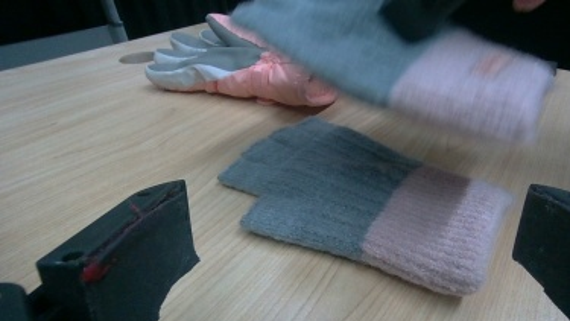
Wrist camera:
What's the range from the camera to the glove at (354, 203) (cm)? Answer in a sentence.
Answer:
In this image, the depth of the glove at (354, 203) is roughly 17.6 centimeters.
Give an estimate of the overall length of the glove at (354, 203). I need it in cm. Answer in a sentence.
Answer:
End to end, the glove at (354, 203) spans about 15.4 centimeters.
